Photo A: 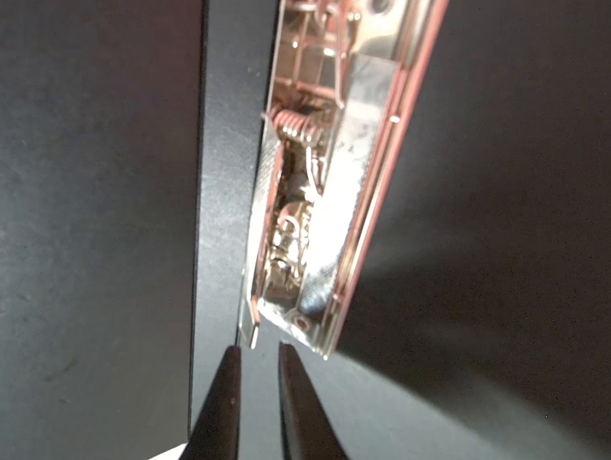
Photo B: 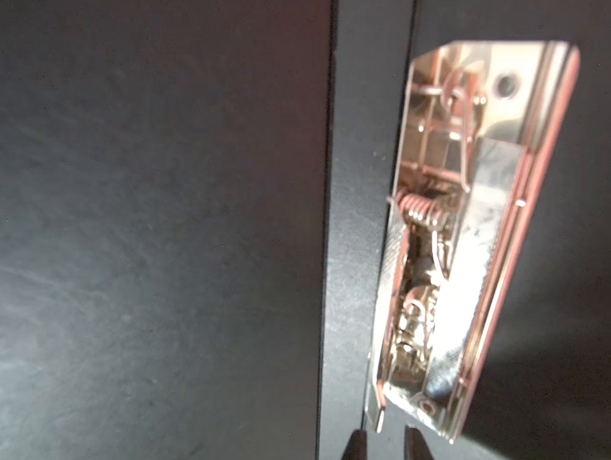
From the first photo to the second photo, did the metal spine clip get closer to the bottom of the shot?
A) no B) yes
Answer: B
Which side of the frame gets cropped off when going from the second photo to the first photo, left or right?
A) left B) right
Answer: A
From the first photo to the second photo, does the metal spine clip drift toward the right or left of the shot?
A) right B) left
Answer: A
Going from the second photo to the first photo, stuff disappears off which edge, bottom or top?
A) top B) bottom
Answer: A
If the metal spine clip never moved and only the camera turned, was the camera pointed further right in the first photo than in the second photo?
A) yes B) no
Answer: A
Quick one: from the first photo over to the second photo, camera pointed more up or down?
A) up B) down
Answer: A
